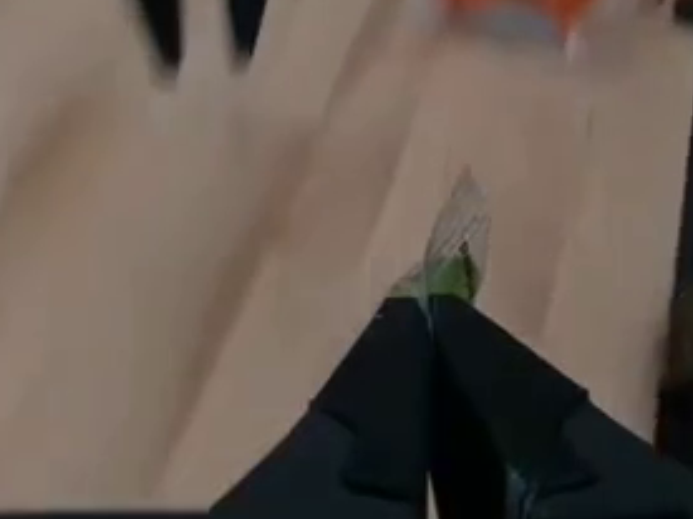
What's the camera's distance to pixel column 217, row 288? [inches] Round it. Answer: 16 in
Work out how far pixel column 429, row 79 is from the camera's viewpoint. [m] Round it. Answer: 0.47 m
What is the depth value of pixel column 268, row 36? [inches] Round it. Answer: 19 in
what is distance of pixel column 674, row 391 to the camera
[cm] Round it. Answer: 36 cm
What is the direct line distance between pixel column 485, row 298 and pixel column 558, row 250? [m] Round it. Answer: 0.05 m
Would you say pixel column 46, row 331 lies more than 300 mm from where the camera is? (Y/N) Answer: Y
